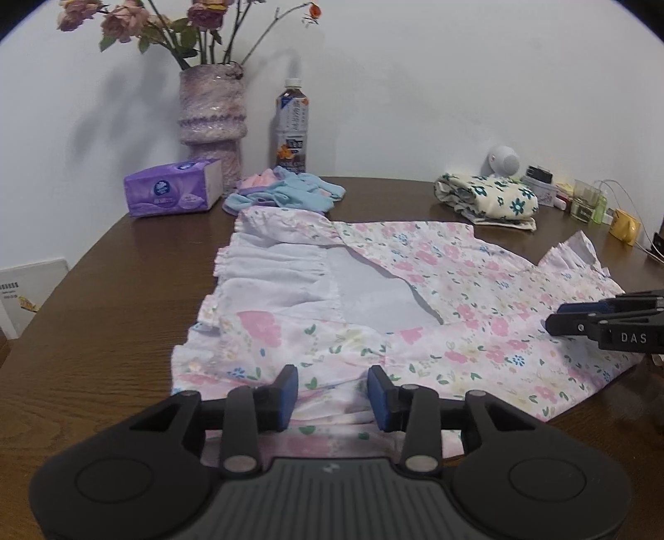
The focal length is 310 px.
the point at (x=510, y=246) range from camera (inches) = 15
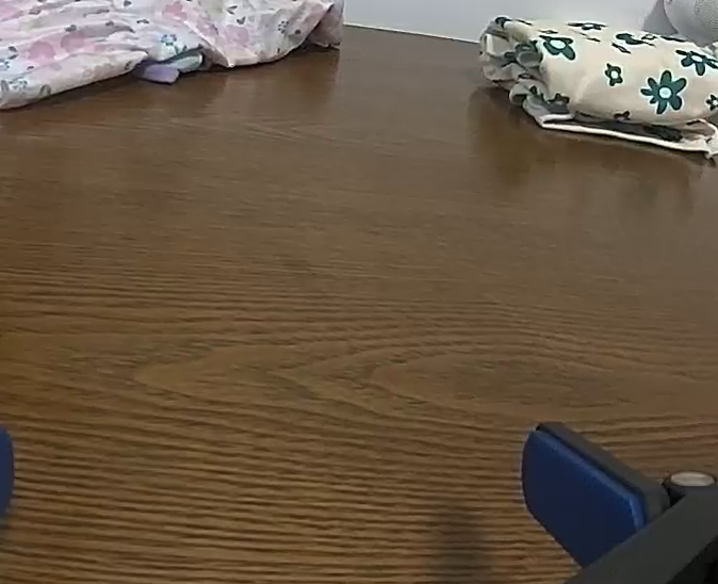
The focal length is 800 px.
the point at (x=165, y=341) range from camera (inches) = 9
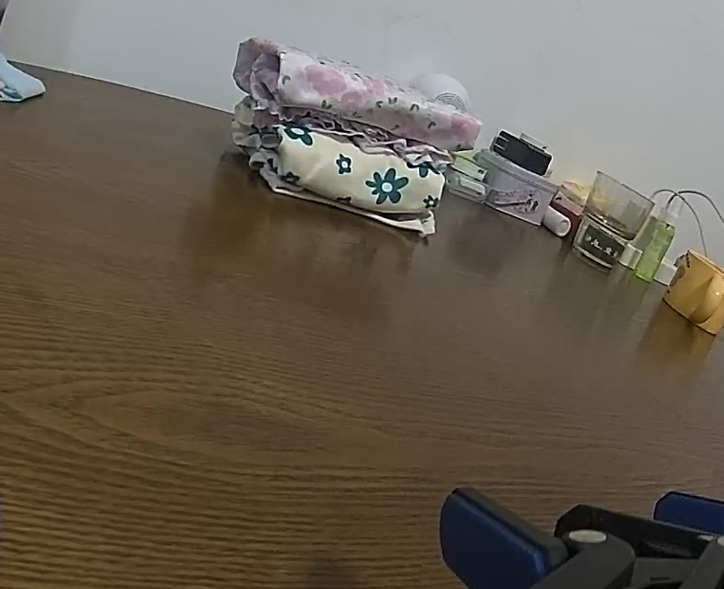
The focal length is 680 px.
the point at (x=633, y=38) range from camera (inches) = 36
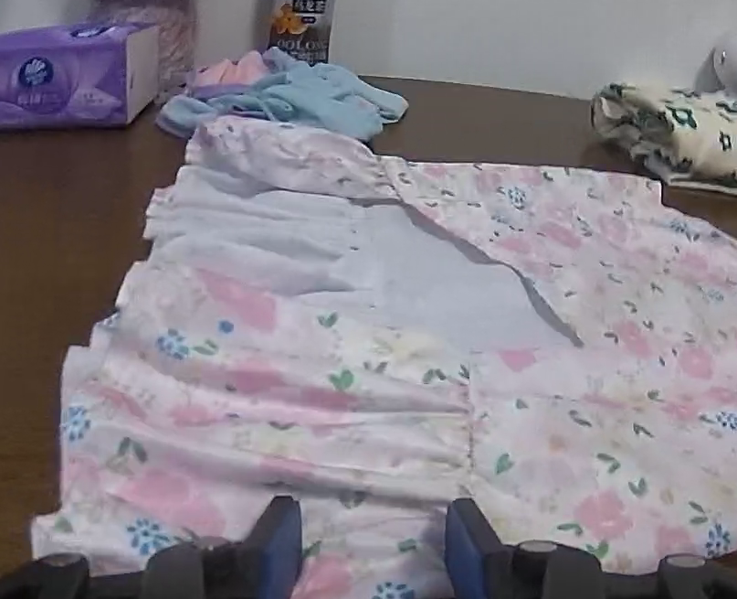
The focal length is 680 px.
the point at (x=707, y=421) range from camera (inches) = 9
